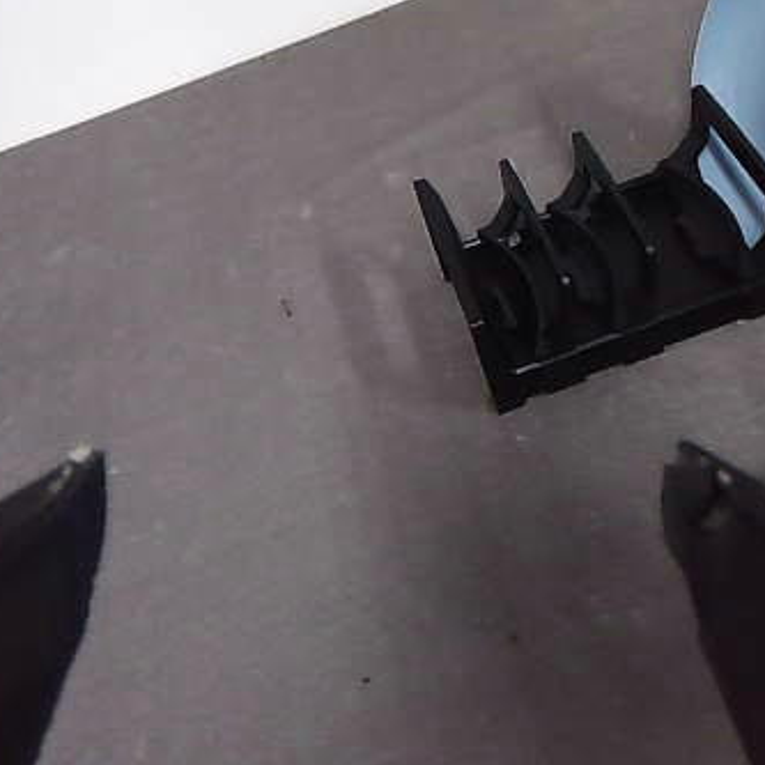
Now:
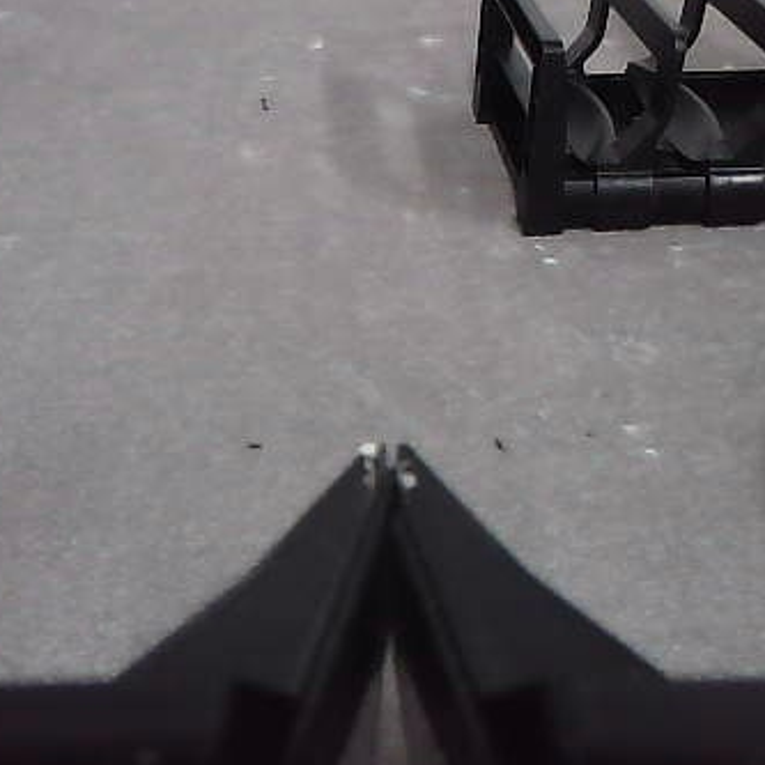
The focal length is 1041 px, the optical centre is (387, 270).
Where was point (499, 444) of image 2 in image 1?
[514, 637]
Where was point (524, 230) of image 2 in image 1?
[498, 409]
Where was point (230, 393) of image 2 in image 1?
[341, 637]
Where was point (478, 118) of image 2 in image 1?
[447, 278]
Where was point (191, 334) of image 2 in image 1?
[303, 587]
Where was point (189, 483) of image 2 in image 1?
[336, 721]
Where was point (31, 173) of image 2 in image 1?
[150, 448]
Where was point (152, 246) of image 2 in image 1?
[254, 506]
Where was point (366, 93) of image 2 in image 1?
[357, 268]
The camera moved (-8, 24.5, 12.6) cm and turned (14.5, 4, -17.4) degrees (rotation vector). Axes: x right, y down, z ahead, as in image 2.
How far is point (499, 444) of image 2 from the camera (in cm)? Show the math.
Same point in image 1: (514, 637)
Lens distortion: small
Corrected for the turn = (514, 637) rotated by (-14.5, -4, 17.4) degrees = (279, 979)
Shift in y = 979 - 444 = 535 px
Pixels from centre = 979 - 270 = 709 px
Depth = (focal length × move down - pixels from centre × move ahead) / shift = (1041 × 24.5 - 709 × 12.6) / 535 = (25504.5 - 8933.4) / 535 = 16571.1 / 535 = 31.0 cm
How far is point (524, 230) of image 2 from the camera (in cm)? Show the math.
Same point in image 1: (498, 409)
Lens distortion: small
Corrected for the turn = (498, 409) rotated by (-14.5, -4, 17.4) degrees = (340, 706)
Shift in y = 706 - 230 = 476 px
Pixels from centre = 706 - 270 = 436 px
Depth = (focal length × move down - pixels from centre × move ahead) / shift = (1041 × 24.5 - 436 × 12.6) / 476 = (25504.5 - 5493.6) / 476 = 20010.9 / 476 = 42.0 cm
